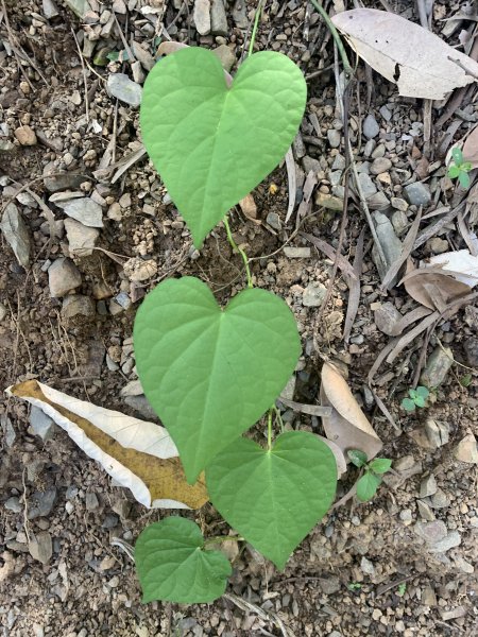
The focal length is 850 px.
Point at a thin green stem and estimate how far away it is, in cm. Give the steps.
Pixel: (238, 251)
Endpoints: (224, 217), (252, 286)
Apparent size = sqrt((252 - 224)^2 + (286 - 217)^2) = 74 px
Physical size: about 3.5 cm
Distance from the camera = focal length * physical size / apparent size = 850 * 3.5 / 74 = 40.2 cm
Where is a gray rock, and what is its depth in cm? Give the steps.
Pixel: (386, 244)
Endpoints: (381, 212), (392, 285)
Apparent size = sqrt((392 - 381)^2 + (285 - 212)^2) = 74 px
Physical size: about 3.5 cm
Distance from the camera = focal length * physical size / apparent size = 850 * 3.5 / 74 = 40.2 cm
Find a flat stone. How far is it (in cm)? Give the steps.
Pixel: (83, 211)
Endpoints: (56, 202), (102, 219)
Apparent size = sqrt((102 - 56)^2 + (219 - 202)^2) = 49 px
Physical size: about 2.4 cm
Distance from the camera = focal length * physical size / apparent size = 850 * 2.4 / 49 = 41.6 cm
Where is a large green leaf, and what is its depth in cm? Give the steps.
Pixel: (212, 362)
Endpoints: (189, 481), (240, 292)
Apparent size = sqrt((240 - 189)^2 + (481 - 292)^2) = 196 px
Physical size: about 7.7 cm
Distance from the camera = focal length * physical size / apparent size = 850 * 7.7 / 196 = 33.4 cm
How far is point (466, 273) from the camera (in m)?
0.407
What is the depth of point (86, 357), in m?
0.428
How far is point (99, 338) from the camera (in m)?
0.429
